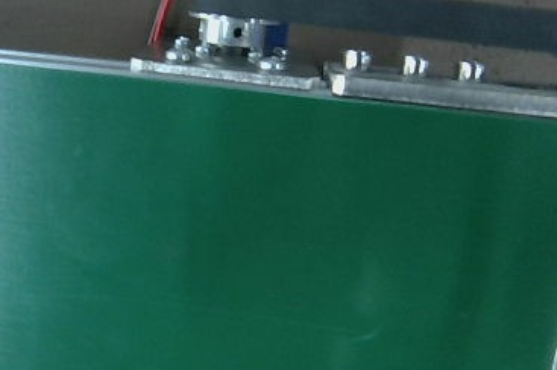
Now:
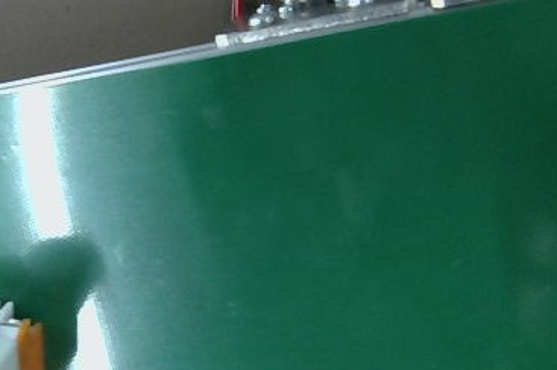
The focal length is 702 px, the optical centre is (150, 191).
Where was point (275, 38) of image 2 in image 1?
[186, 77]
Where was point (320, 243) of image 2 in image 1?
[177, 278]
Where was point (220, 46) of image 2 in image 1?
[133, 69]
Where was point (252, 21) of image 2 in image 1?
[169, 55]
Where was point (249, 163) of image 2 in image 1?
[131, 187]
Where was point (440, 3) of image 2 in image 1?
[340, 91]
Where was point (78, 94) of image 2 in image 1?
out of view
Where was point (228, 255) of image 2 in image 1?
[88, 269]
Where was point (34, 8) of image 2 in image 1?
out of view
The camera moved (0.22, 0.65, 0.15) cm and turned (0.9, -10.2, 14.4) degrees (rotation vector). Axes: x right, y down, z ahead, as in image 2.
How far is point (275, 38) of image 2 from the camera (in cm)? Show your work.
Same point in image 1: (186, 77)
Lens distortion: small
With the camera's turn undone = (186, 77) rotated by (-0.9, 10.2, -14.4) degrees = (283, 65)
Shift in y = 65 - 38 = 27 px
Pixels from centre = 65 - 191 = -126 px
Depth = (focal length * move down - pixels from centre * move ahead) / shift = (702 * 0.65 - (-126) * 0.15) / 27 = (456.3 - (-18.9)) / 27 = 475.2 / 27 = 17.6 cm
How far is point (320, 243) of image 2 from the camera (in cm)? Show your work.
Same point in image 1: (177, 278)
Lens distortion: small
With the camera's turn undone = (177, 278) rotated by (-0.9, 10.2, -14.4) degrees = (326, 266)
Shift in y = 266 - 243 = 23 px
Pixels from centre = 266 - 191 = 75 px
Depth = (focal length * move down - pixels from centre * move ahead) / shift = (702 * 0.65 - 75 * 0.15) / 23 = (456.3 - 11.25) / 23 = 445.05 / 23 = 19.4 cm
